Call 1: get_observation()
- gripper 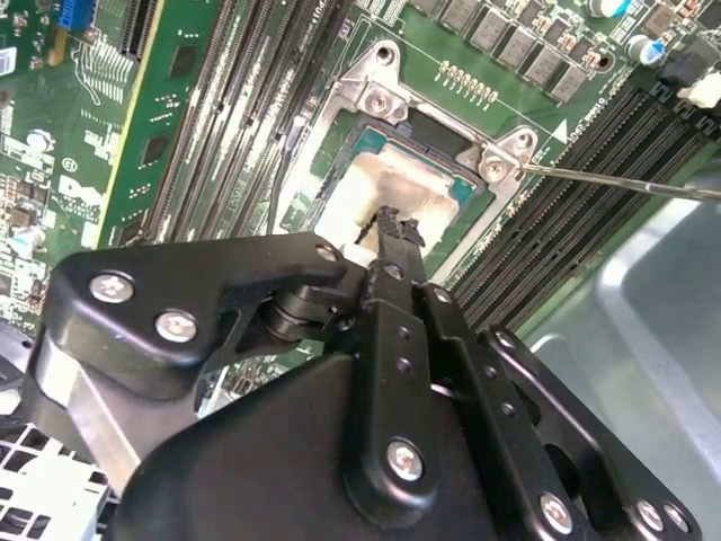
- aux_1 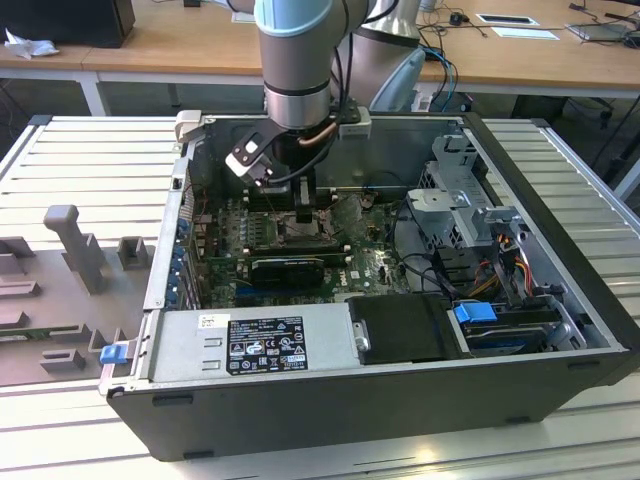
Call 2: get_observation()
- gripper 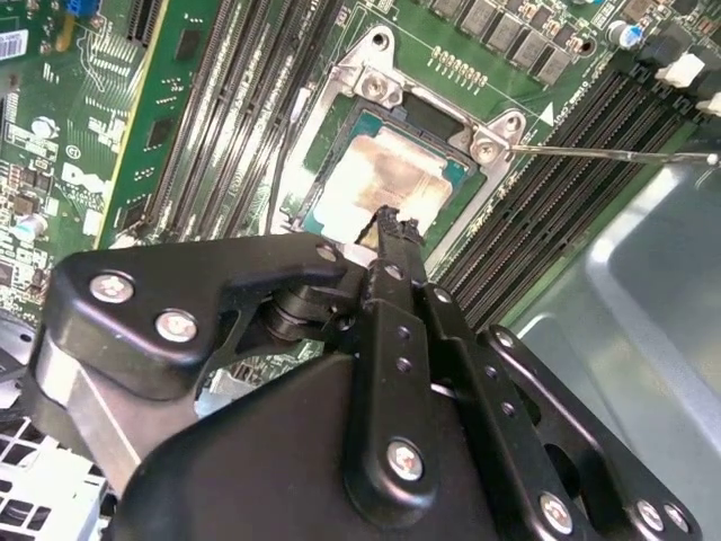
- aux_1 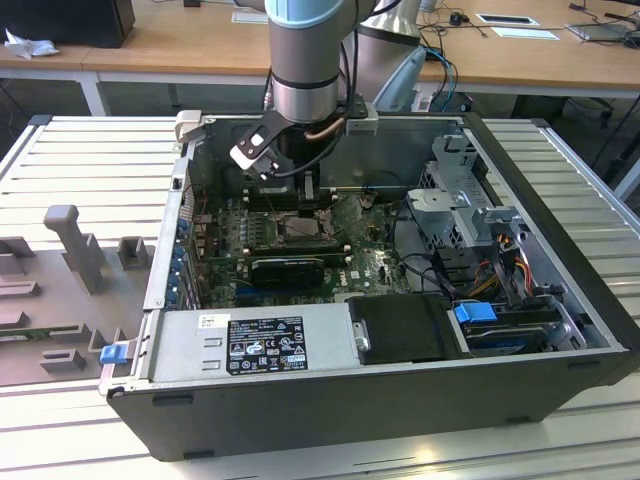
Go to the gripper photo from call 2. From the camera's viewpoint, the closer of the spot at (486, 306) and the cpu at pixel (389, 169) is the cpu at pixel (389, 169).
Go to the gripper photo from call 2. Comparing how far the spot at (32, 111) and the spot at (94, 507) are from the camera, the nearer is the spot at (32, 111).
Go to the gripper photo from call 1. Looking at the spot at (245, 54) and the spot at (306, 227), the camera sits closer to the spot at (245, 54).
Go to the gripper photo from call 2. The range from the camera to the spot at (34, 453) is 9.1 in.
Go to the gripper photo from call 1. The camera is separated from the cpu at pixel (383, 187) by 6.2 in.
